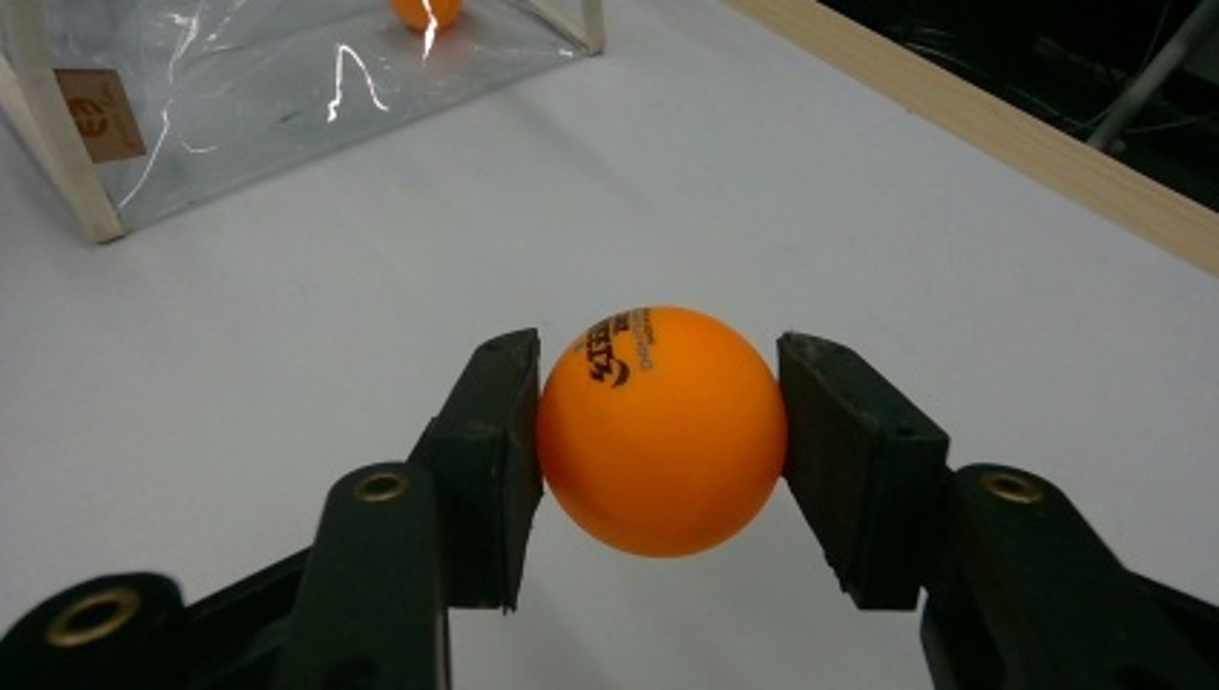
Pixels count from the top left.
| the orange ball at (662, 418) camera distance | 81 millimeters |
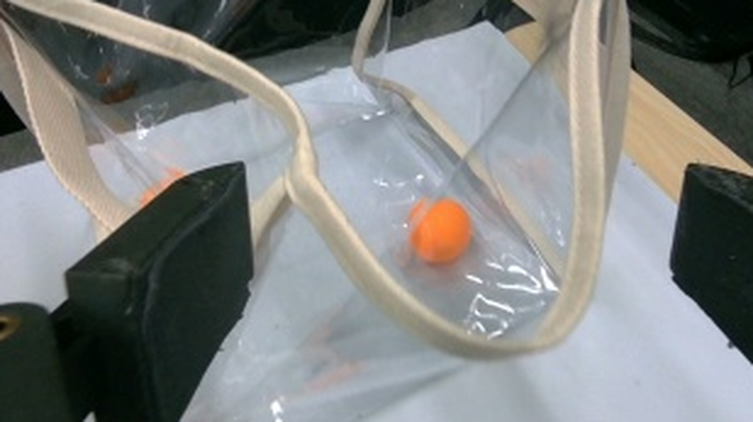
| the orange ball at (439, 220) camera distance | 317 millimeters |
